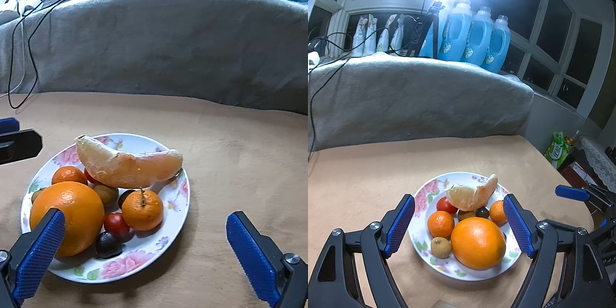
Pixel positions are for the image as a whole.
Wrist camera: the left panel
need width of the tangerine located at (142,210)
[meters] 0.037 meters
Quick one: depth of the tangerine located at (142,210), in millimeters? 175 millimeters
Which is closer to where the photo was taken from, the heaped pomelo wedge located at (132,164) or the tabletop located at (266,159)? The heaped pomelo wedge
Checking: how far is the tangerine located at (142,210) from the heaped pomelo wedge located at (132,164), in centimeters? 4.9 centimeters
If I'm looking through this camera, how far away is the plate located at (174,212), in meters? 0.188 meters
